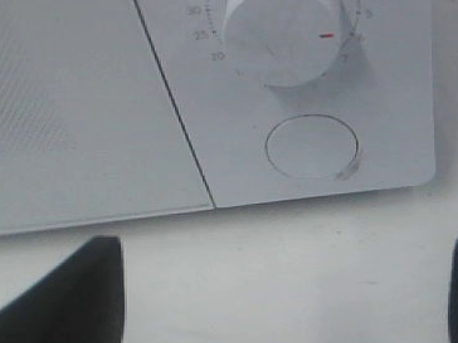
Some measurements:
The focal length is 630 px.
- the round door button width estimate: 36 mm
